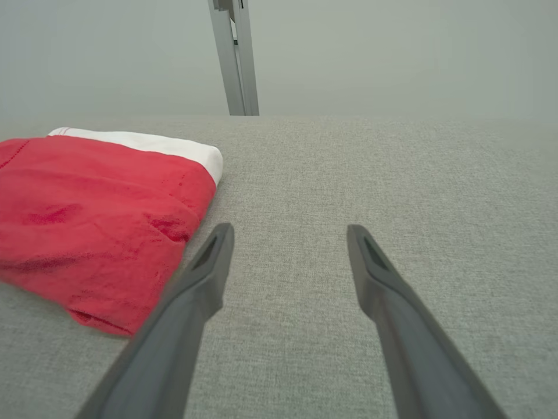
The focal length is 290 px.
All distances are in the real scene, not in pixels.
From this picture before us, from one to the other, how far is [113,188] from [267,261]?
0.369 ft

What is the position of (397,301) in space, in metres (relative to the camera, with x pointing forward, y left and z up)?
(0.073, -0.030, -0.024)

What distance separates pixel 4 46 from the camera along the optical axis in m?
0.655

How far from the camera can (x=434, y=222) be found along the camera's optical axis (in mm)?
212

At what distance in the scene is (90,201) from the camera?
0.179 metres

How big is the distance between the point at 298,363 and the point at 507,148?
12.12 inches

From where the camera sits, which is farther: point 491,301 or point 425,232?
point 425,232

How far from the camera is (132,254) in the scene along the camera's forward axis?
0.545 ft

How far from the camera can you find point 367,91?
631 mm

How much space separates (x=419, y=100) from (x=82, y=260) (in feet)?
2.251

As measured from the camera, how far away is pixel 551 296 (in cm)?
16.5

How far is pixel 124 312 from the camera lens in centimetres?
15.6

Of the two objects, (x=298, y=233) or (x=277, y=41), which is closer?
(x=298, y=233)

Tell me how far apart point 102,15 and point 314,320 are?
2.469ft

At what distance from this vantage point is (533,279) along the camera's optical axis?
174mm

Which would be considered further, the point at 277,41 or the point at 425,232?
the point at 277,41

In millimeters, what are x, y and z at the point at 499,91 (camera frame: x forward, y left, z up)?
(594, -470, 251)

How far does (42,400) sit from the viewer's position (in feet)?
0.464

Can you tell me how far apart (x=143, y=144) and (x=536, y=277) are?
0.297 meters

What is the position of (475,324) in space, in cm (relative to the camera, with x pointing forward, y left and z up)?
(15.6, -10.9, -6.3)

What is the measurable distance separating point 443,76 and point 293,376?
66.9 centimetres

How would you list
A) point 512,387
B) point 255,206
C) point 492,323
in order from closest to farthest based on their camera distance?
point 512,387
point 492,323
point 255,206

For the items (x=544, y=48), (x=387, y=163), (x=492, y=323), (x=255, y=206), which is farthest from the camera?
(x=544, y=48)
